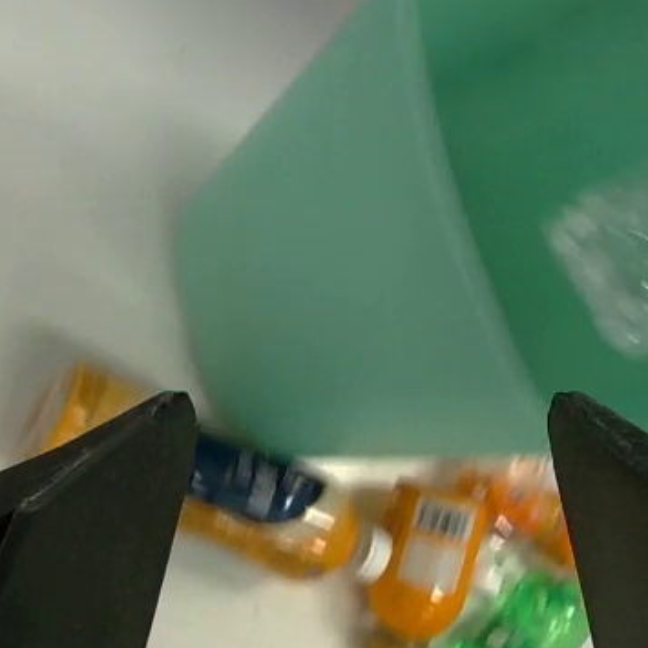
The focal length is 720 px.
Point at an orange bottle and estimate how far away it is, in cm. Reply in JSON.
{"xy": [435, 526], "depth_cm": 42.9}
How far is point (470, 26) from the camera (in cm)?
34.3
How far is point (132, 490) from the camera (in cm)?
11.5
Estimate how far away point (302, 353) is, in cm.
31.5
